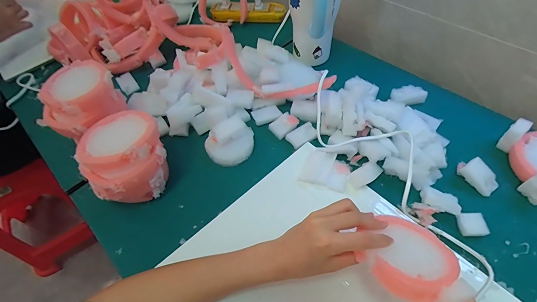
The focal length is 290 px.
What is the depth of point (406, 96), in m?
0.513
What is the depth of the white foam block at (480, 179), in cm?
41.6
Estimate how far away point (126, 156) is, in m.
0.373
